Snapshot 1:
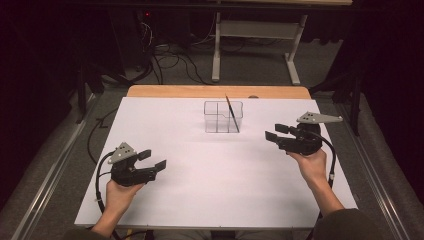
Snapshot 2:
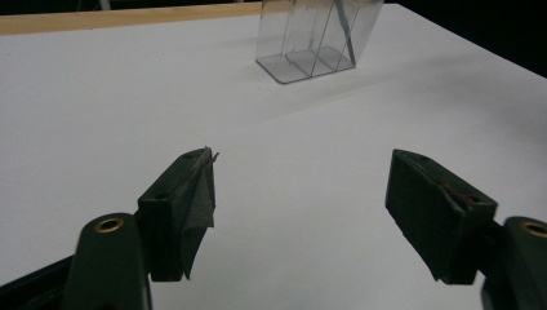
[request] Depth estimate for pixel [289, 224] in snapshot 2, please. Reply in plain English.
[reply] Looks like 19.6 cm.
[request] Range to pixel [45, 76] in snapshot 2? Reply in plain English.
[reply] Around 25.5 cm.
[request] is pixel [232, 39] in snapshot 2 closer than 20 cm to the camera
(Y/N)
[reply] N.
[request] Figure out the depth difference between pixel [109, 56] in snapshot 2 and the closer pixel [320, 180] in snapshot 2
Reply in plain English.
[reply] Looks like 6.7 cm.
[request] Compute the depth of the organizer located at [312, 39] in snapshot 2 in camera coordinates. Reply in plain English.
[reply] The organizer located at [312, 39] in snapshot 2 sits about 28.7 cm away.
